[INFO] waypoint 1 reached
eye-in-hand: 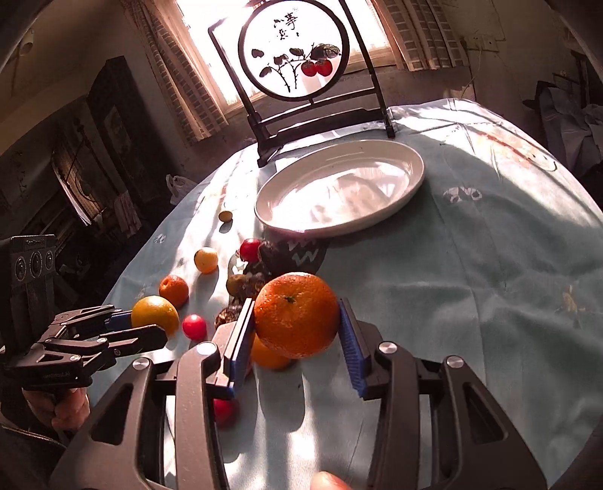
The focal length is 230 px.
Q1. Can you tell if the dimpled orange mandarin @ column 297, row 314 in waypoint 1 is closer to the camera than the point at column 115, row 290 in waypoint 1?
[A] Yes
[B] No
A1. [A] Yes

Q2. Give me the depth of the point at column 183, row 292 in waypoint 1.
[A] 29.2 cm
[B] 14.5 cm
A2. [A] 29.2 cm

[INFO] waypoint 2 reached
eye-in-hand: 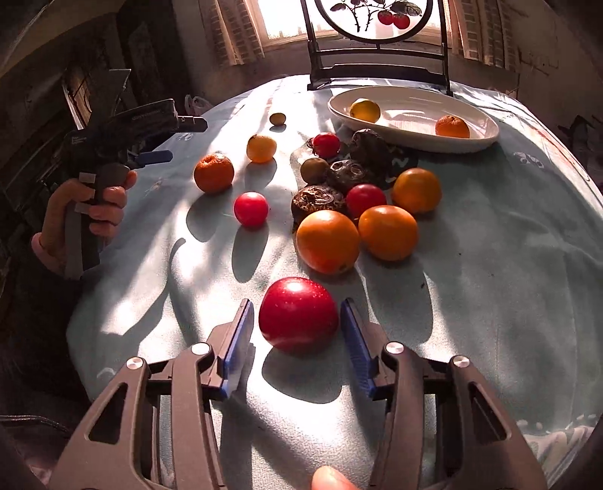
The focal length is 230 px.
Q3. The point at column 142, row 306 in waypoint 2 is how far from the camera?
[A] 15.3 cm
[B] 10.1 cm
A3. [A] 15.3 cm

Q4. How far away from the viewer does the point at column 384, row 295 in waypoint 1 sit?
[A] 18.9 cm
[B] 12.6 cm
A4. [A] 18.9 cm

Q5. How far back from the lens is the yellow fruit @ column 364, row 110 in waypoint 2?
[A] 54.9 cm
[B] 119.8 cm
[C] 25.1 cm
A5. [C] 25.1 cm

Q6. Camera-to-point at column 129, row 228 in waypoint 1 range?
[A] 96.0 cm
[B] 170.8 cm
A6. [B] 170.8 cm

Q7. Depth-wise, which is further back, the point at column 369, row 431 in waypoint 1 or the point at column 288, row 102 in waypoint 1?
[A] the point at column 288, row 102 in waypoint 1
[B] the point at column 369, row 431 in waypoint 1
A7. [A] the point at column 288, row 102 in waypoint 1

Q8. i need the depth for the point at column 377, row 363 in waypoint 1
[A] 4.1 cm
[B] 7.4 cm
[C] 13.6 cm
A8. [B] 7.4 cm

